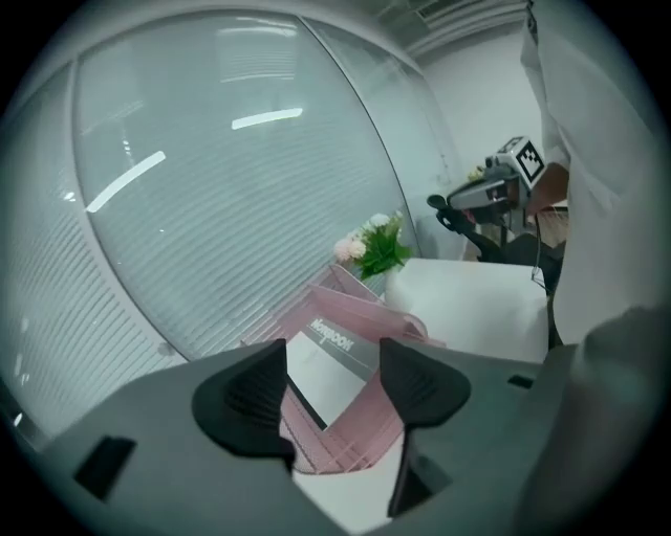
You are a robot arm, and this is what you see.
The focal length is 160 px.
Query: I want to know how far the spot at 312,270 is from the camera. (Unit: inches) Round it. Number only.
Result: 19
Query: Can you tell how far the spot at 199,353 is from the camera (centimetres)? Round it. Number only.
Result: 30
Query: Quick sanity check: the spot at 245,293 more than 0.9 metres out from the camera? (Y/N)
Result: N
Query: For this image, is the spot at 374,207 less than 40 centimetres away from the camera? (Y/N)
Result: N
